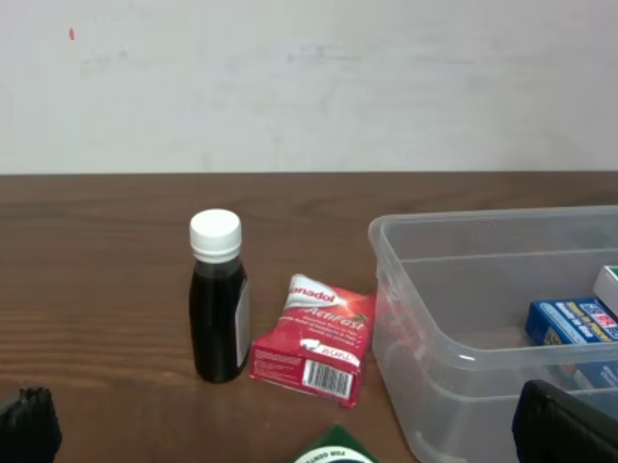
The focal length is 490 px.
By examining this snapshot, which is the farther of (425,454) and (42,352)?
(42,352)

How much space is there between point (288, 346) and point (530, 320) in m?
0.174

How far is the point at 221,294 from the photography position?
0.283 metres

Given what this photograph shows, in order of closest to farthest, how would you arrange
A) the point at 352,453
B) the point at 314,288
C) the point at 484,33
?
the point at 352,453 → the point at 314,288 → the point at 484,33

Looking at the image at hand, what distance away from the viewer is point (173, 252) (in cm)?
45.3

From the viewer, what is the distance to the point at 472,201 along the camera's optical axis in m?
0.570

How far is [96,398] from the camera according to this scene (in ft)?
0.985

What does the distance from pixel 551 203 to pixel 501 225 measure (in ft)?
1.016

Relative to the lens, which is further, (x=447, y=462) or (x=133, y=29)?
(x=133, y=29)

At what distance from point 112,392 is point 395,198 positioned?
375mm

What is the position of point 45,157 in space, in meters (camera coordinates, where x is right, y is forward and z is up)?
(-0.329, 0.580, 0.093)

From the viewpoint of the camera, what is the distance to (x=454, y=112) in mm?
599

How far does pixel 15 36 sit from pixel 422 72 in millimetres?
456

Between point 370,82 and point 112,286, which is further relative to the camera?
point 370,82

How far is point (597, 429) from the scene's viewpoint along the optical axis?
7.5 centimetres

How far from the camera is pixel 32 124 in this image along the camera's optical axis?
1.828 ft

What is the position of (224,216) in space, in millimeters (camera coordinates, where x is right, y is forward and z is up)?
(-50, 281, 9)

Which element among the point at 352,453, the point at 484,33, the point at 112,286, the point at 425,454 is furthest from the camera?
the point at 484,33

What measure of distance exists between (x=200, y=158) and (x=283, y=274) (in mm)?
243

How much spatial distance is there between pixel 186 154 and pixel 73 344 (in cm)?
31.2

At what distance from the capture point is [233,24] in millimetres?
522

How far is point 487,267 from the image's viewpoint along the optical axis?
32.4 centimetres

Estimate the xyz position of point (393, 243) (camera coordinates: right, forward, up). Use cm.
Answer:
(5.1, 30.1, -0.7)
